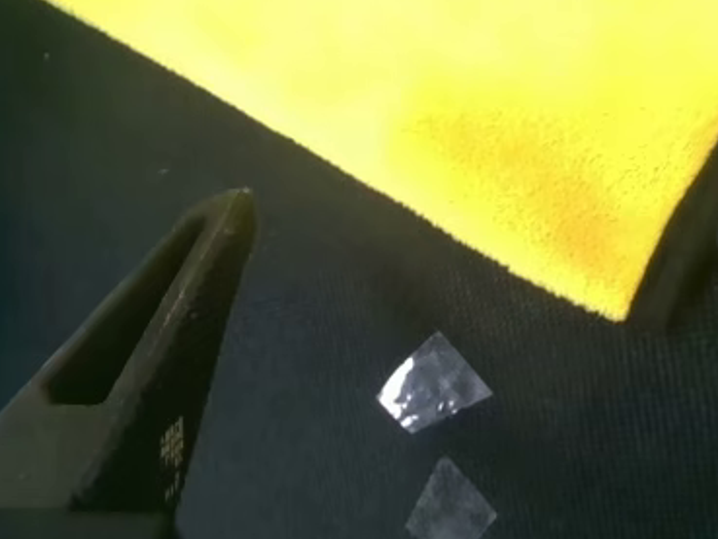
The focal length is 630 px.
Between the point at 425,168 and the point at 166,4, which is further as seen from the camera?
the point at 166,4

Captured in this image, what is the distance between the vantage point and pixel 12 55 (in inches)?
8.14

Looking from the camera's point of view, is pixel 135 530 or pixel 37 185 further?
pixel 37 185

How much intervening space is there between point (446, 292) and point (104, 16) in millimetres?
124

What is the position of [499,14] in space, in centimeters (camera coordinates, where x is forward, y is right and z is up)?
(13.0, 3.0, 5.4)

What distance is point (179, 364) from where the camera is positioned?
94 mm

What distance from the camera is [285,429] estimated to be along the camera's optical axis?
19.0cm

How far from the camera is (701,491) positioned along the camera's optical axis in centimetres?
13.7

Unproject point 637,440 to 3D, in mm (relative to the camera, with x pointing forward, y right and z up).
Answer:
(142, 65, -40)

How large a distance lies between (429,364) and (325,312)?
0.104 ft

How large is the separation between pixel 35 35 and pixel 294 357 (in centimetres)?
12.6

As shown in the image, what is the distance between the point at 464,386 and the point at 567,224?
0.050 meters

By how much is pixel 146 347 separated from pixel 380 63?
0.088 m

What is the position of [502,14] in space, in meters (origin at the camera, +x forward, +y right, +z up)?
(0.129, 0.031, 0.054)

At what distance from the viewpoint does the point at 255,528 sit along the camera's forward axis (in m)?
0.205

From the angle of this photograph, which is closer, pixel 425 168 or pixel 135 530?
pixel 135 530

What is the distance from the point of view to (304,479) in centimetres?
19.1

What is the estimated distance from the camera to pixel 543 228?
0.452 feet

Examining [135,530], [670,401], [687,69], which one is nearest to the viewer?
[135,530]

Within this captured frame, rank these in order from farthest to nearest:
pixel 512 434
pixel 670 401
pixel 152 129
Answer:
pixel 152 129 → pixel 512 434 → pixel 670 401

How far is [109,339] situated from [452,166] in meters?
0.083

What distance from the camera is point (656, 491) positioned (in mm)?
142

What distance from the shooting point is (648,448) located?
141 millimetres
